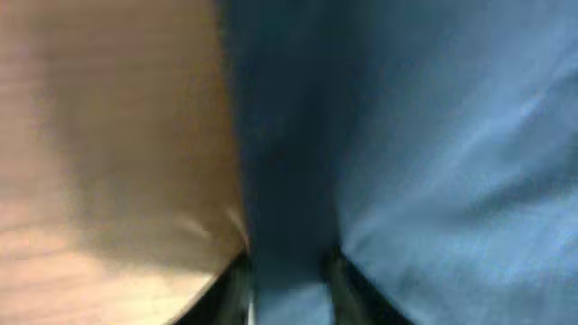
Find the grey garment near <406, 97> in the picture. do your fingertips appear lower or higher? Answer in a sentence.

In the picture, the fingertips appear lower than the grey garment near <406, 97>.

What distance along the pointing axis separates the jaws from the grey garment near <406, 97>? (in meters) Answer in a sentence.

It's 0.010 meters.

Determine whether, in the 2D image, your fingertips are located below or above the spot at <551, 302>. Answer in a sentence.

In the 2D image, the fingertips are above the spot at <551, 302>.

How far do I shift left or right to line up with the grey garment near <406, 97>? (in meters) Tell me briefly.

Something like 0.033 meters to the right.

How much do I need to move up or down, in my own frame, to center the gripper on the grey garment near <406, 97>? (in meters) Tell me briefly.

0.053 meters up in the tool frame.

